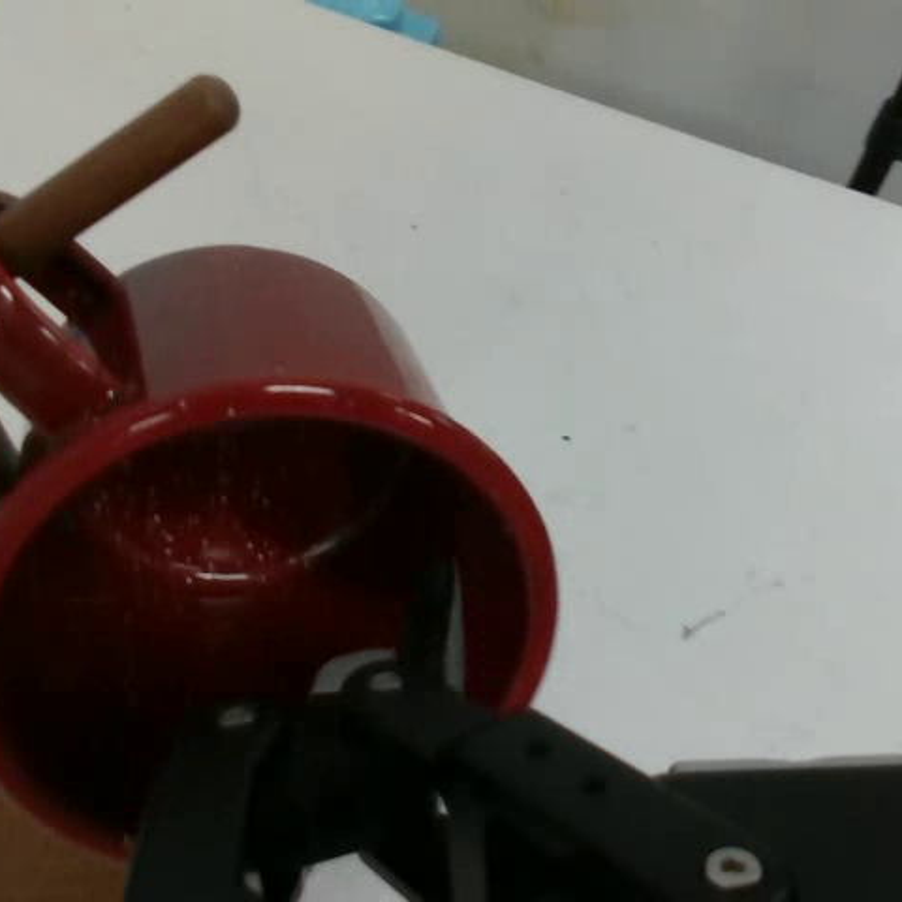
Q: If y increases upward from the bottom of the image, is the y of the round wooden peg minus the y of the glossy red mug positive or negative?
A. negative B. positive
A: B
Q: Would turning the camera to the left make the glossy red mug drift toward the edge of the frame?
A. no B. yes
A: A
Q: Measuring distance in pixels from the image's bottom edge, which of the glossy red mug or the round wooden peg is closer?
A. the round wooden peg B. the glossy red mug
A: B
